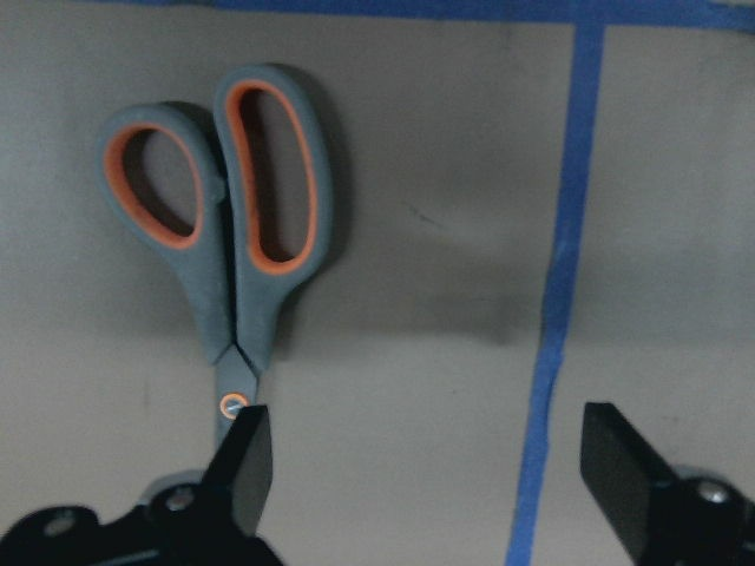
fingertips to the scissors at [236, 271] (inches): 3.7
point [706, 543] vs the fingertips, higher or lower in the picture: lower
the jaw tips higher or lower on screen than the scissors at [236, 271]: lower
